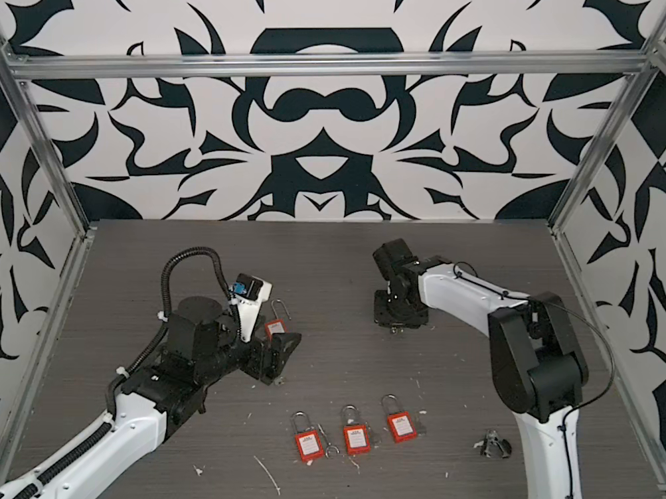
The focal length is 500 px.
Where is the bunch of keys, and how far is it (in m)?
(504, 447), 0.868 m
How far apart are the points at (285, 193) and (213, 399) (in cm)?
61.9
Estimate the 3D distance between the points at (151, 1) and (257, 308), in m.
0.590
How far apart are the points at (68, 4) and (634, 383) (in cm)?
129.9
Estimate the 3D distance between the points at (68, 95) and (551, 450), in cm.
106.4
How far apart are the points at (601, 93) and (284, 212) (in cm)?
73.1
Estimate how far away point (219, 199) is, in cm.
123.9
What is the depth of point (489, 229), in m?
1.296
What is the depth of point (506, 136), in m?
1.112
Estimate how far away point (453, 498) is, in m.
0.846
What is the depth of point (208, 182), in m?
1.197
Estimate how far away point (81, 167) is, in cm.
115.9
